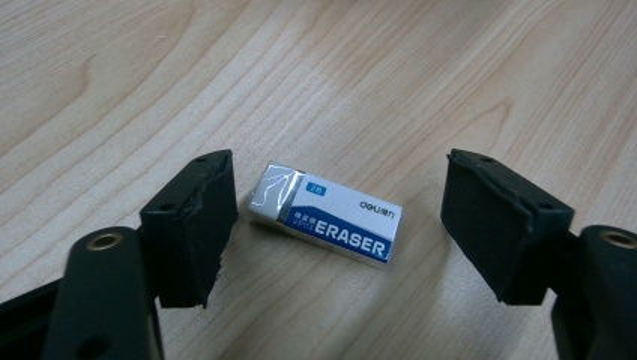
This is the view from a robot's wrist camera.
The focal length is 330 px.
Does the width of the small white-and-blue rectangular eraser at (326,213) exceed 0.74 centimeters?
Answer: yes
